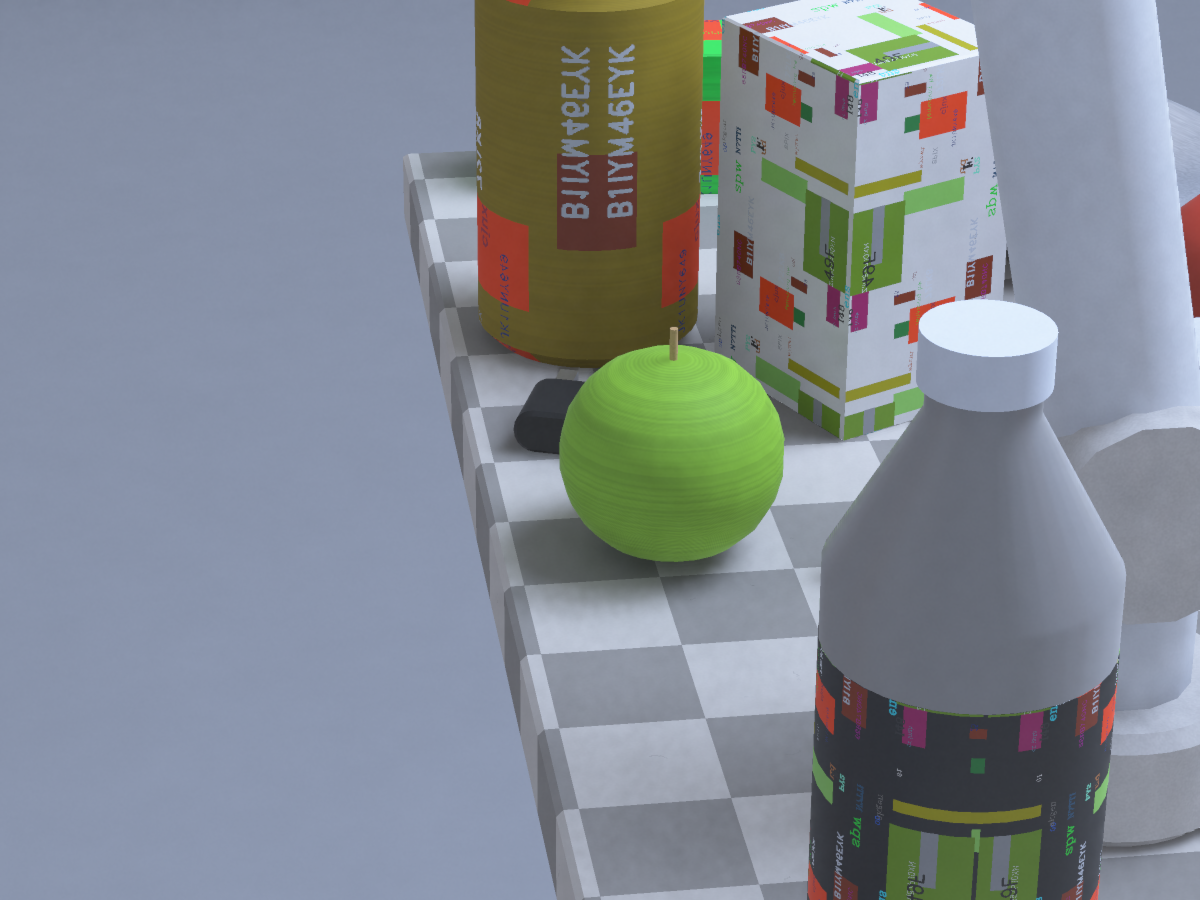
lens-to-spot at pixel x=929, y=757 distance (inches): 28.0
the box seen at x=850, y=200 distance to camera (inches): 40.9
the bottle seen at x=967, y=642 depth (from camera) (inches): 27.4
the spot at pixel x=777, y=814 z-depth (inches): 34.5
the bottle seen at x=967, y=642 ↔ the box seen at x=850, y=200 distance (inches): 14.4
camera range gap the spot at pixel x=708, y=164 over the spot at pixel x=1093, y=719 (inches): 21.6
